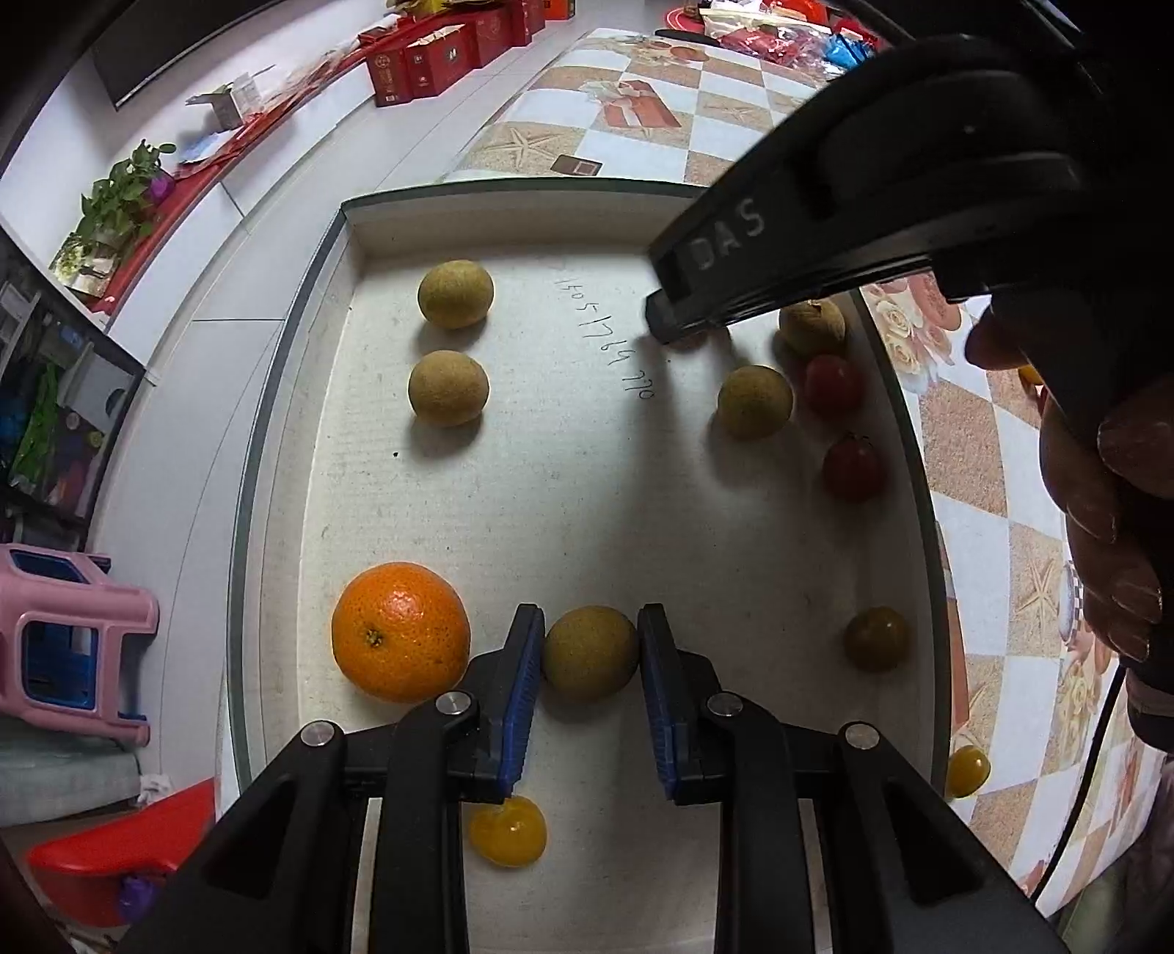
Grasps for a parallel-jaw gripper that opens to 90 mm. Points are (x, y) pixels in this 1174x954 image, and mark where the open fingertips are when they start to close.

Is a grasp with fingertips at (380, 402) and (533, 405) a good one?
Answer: Yes

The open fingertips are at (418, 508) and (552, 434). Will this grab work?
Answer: No

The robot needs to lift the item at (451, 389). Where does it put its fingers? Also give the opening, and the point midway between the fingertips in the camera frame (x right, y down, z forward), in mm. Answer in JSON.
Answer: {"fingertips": [[390, 432], [519, 372]], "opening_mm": 48, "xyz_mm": [-46, -33, 143]}

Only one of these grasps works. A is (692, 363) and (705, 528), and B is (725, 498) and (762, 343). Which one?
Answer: B

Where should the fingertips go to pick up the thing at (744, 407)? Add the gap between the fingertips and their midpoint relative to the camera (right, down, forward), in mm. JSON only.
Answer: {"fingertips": [[695, 370], [797, 456]], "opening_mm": 47, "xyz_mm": [54, -31, 150]}

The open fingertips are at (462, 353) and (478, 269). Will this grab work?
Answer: Yes

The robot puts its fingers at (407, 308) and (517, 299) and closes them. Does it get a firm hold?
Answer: Yes

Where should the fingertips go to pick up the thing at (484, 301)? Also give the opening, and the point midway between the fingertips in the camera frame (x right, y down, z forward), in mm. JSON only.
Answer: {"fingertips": [[418, 270], [511, 357]], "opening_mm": 63, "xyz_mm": [-49, -72, 154]}

